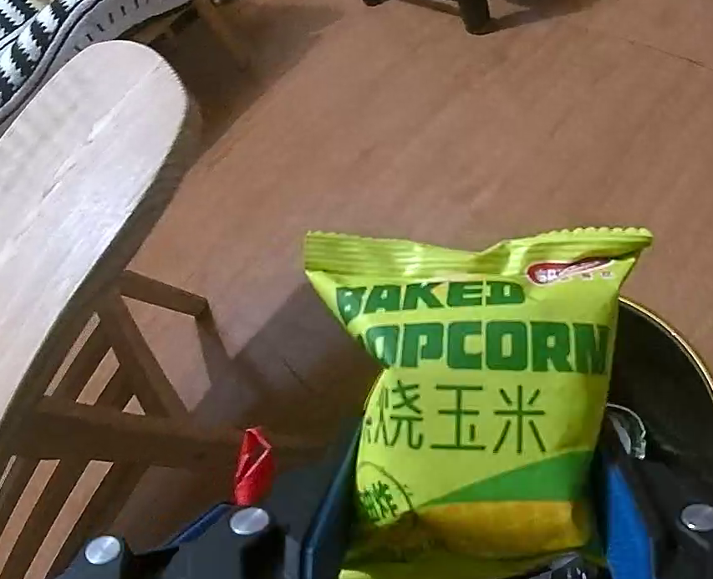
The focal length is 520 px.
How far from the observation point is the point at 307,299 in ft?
2.501

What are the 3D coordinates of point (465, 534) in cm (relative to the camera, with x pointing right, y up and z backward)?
(1.8, -4.5, -8.5)

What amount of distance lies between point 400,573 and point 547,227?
2.020 ft

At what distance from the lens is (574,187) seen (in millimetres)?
654

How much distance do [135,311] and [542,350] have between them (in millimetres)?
983

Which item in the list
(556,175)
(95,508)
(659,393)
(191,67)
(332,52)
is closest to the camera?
(659,393)

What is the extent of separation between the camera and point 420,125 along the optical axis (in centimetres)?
84.4

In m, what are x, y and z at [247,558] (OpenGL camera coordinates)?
(-0.019, -0.040, -0.070)

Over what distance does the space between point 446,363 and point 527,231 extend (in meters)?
0.605

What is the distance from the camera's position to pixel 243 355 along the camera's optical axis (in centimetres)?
76.7

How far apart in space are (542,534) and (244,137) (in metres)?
1.092

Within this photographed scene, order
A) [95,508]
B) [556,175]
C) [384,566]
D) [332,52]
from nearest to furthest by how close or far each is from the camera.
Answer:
[384,566] < [95,508] < [556,175] < [332,52]

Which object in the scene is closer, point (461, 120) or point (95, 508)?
point (95, 508)

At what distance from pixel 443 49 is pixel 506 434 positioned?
3.266 ft

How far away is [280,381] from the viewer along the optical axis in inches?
28.09

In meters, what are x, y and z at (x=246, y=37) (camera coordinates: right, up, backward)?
(-0.363, 0.739, -1.381)

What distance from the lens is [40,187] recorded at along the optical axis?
0.347 metres

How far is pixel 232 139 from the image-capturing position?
108.4cm

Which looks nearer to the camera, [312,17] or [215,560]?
[215,560]

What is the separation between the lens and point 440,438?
8.9cm

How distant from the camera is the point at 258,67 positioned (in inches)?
48.28

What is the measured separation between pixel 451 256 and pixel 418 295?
1.4cm

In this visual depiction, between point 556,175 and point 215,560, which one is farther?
point 556,175
